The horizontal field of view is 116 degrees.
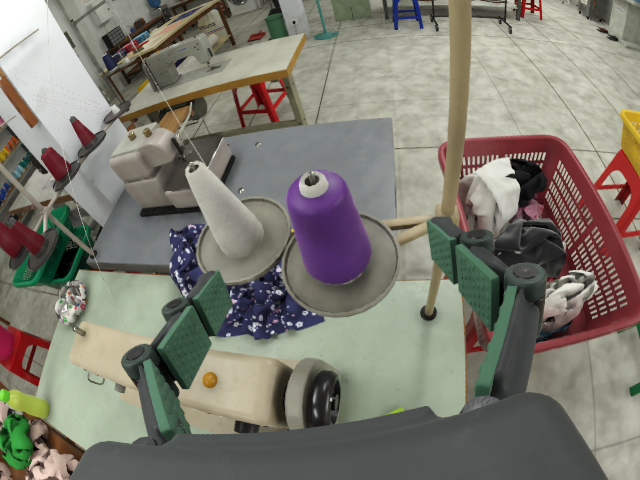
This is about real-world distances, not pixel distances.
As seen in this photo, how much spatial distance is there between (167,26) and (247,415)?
456.6cm

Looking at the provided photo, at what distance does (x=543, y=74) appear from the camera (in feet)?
7.181

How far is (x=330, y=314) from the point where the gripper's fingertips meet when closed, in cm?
13.4

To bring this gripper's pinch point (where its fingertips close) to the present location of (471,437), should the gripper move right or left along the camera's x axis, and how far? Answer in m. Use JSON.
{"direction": "right", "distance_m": 0.018}

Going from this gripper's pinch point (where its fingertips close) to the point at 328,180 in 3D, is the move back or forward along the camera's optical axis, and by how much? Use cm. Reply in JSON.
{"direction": "forward", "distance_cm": 7.0}

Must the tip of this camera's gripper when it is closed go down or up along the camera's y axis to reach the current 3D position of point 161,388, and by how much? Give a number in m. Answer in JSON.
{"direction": "down", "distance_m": 0.035}

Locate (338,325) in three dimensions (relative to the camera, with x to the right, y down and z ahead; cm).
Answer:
(3.7, 17.0, 61.5)

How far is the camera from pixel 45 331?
1.788 metres

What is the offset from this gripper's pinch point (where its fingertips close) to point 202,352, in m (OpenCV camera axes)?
(-0.059, 0.037, -0.031)

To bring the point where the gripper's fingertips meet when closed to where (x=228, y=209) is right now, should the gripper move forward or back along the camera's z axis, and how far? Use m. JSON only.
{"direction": "forward", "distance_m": 0.145}

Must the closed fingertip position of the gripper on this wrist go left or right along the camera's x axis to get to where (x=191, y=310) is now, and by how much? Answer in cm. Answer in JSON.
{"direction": "left", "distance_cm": 6.3}

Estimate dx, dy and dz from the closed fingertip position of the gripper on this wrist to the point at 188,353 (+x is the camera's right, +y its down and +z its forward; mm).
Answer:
(-61, 34, -43)

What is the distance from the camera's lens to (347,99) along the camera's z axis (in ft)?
7.967

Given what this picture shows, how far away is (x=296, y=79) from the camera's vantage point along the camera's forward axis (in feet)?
9.368

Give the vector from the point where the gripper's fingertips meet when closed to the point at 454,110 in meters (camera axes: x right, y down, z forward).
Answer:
(0.104, -0.119, 0.052)

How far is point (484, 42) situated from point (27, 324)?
534.7 centimetres

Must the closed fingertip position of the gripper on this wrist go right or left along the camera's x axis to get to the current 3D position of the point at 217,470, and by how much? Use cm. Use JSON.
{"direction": "left", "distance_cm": 1.8}

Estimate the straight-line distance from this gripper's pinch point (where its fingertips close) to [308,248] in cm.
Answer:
9.6

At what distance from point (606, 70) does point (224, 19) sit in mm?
5067

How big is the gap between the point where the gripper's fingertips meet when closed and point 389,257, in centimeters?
16.2
